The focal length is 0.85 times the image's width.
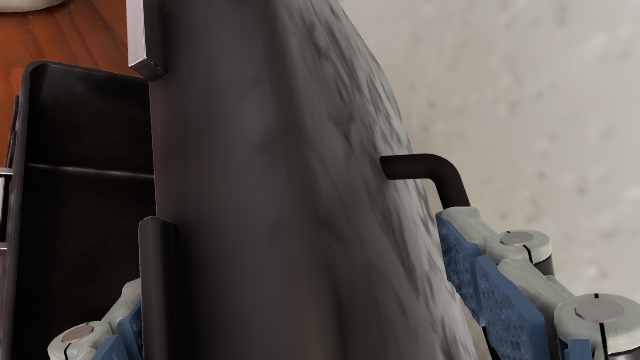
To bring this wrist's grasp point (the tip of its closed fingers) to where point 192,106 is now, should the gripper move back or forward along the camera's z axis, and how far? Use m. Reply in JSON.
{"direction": "forward", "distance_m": 0.024}

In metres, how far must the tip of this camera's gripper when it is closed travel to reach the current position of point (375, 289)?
0.028

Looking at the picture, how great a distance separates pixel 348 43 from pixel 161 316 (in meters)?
0.198

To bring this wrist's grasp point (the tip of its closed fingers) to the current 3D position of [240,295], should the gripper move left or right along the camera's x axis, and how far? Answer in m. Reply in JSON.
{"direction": "left", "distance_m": 0.018}

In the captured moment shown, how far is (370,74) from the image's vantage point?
0.331m

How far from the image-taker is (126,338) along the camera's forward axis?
0.150 meters

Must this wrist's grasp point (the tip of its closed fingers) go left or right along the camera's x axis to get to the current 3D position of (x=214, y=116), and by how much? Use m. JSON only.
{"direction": "left", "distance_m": 0.031}

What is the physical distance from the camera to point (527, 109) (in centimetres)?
45.7

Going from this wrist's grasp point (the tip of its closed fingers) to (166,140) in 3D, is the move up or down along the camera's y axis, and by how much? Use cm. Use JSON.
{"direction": "up", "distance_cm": 4.9}

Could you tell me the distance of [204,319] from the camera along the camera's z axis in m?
0.157

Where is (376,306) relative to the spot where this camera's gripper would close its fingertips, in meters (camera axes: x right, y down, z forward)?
(0.023, 0.005, 0.010)

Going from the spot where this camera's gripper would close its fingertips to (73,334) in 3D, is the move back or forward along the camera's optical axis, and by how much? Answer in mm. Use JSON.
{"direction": "back", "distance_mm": 21}

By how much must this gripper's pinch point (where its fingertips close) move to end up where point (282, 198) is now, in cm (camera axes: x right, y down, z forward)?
(-0.7, -3.0, -0.6)

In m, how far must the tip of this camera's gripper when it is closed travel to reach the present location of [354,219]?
0.036

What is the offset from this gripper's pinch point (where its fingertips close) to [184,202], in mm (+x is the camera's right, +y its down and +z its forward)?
(-39, -28, 10)

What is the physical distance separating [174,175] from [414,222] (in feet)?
0.477

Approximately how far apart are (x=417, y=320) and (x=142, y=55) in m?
0.145

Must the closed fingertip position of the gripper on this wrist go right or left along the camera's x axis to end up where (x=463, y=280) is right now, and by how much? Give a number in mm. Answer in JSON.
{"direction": "right", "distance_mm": 46}

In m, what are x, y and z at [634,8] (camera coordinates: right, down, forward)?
(0.220, -0.120, 0.383)

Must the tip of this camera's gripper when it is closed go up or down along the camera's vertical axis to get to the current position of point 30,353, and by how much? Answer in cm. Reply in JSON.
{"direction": "down", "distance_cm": 7.6}
